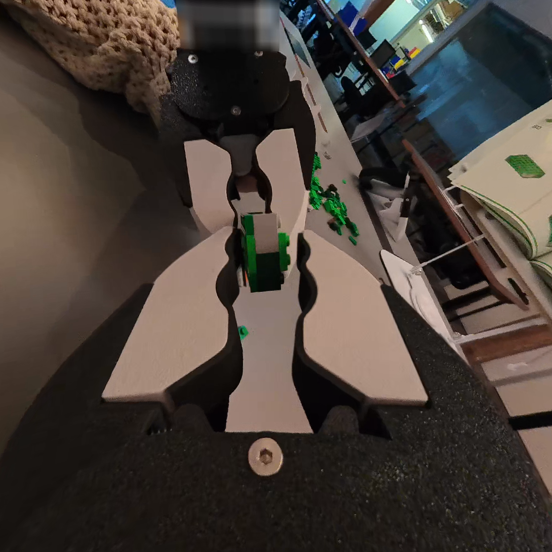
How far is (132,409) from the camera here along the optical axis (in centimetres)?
6.1

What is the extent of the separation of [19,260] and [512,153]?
1.830ft

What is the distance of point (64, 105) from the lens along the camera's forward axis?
20.4cm

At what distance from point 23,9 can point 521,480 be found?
1.122ft

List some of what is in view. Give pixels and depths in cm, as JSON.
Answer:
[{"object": "open instruction booklet", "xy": [542, 208], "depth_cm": 37.0}]

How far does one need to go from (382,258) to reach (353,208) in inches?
4.39

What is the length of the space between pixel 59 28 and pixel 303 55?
123.7 centimetres

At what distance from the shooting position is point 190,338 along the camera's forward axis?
0.08 m

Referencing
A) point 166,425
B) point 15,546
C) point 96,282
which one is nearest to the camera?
point 15,546

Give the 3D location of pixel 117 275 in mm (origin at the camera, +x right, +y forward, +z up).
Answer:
(-98, 179, 1)

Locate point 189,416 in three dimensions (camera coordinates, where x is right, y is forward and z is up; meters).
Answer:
(-0.017, 0.060, -0.027)

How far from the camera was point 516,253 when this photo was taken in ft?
1.37

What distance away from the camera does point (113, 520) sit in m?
0.04

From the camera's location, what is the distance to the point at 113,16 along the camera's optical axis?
197 millimetres

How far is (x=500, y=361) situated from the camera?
3.17 meters

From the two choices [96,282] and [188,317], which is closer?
[188,317]

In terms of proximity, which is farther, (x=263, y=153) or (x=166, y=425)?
(x=263, y=153)

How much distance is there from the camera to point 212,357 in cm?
7.1
